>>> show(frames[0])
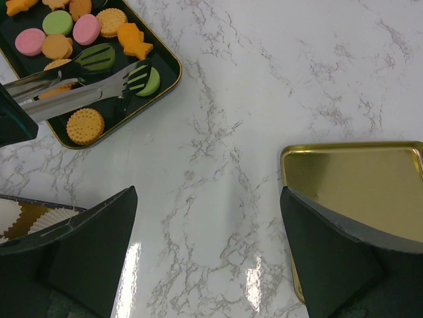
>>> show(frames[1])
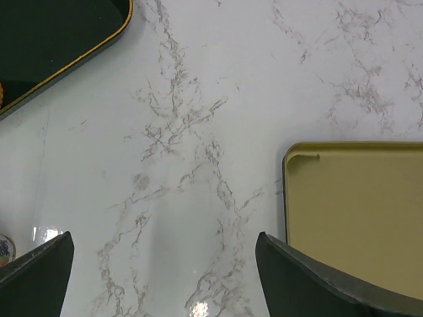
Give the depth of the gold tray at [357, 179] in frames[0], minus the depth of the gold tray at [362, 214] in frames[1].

4.8 cm

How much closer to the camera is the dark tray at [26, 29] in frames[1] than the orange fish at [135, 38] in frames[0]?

8.6 cm

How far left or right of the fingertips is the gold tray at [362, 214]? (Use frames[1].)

Right: 15.7 cm

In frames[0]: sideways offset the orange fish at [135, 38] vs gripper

Left: 10.0 cm

